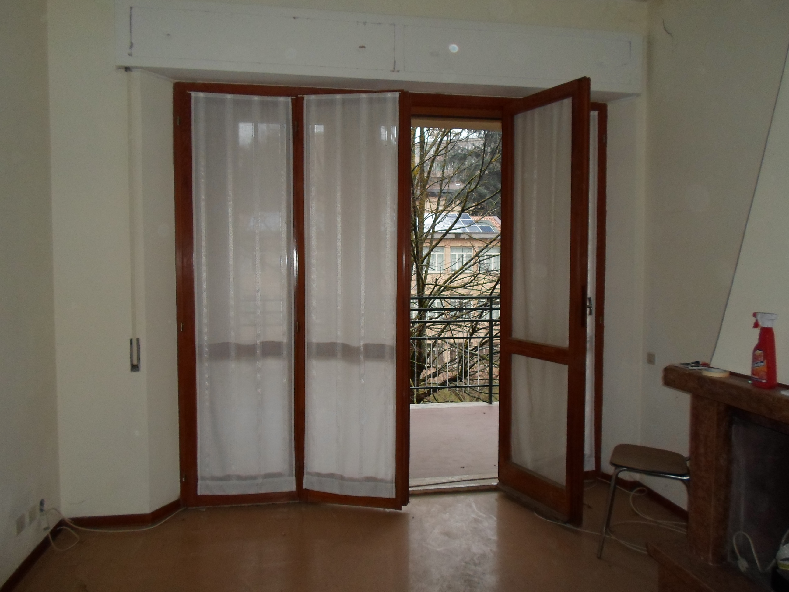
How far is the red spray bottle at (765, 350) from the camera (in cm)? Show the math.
Endpoints: (764, 312), (764, 388)
Real size: about 26.5 cm
Size in pixels = 388 - 312 = 76 px
Focal length: about 570 px
Distance from the camera = focal length * real size / size in pixels = 570 * 26.5 / 76 = 198.8 cm
